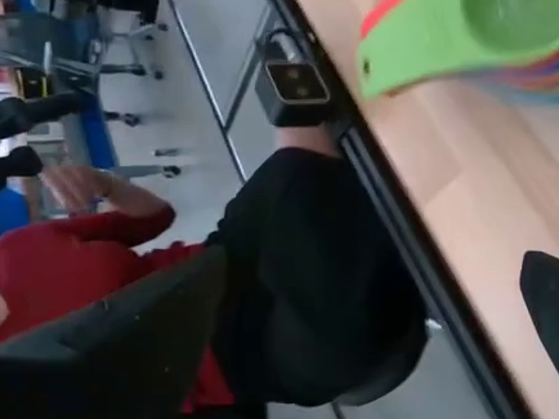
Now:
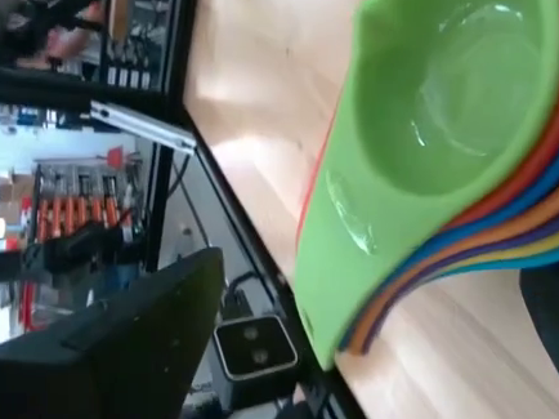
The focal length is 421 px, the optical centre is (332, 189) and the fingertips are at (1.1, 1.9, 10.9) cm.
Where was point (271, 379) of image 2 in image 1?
[306, 109]
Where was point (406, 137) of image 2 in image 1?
out of view
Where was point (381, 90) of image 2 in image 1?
out of view
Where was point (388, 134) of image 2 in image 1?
out of view
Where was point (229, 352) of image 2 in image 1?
[280, 84]
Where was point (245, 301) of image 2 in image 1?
[280, 48]
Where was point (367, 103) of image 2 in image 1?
out of view
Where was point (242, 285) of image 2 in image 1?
[277, 37]
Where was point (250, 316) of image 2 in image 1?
[287, 60]
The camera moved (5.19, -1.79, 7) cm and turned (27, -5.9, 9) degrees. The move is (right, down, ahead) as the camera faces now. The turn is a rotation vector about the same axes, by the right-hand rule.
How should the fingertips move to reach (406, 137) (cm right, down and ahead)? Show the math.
In image 1: out of view, so can't triangulate
Depth by eye ≈ 9.5 cm
Right of the camera = (x − centre x) × depth / focal length = (406 − 332) × 9.5 / 421 = 1.7 cm
Down from the camera = (y − centre y) × depth / focal length = (137 − 189) × 9.5 / 421 = -1.2 cm
Offset = (right, down, depth) − fingertips = (1.7, -1.2, 9.5) − (1.1, 1.9, 10.9) = (0.6, -3.1, -1.4) cm
Between the fingers? no
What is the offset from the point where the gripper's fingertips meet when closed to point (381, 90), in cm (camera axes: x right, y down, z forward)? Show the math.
In image 1: out of view, so can't triangulate
Depth by eye ≈ 9.6 cm
Right of the camera = (x − centre x) × depth / focal length = (381 − 332) × 9.6 / 421 = 1.1 cm
Down from the camera = (y − centre y) × depth / focal length = (90 − 189) × 9.6 / 421 = -2.3 cm
Offset = (right, down, depth) − fingertips = (1.1, -2.3, 9.6) − (1.1, 1.9, 10.9) = (0.0, -4.2, -1.3) cm
Between the fingers? no
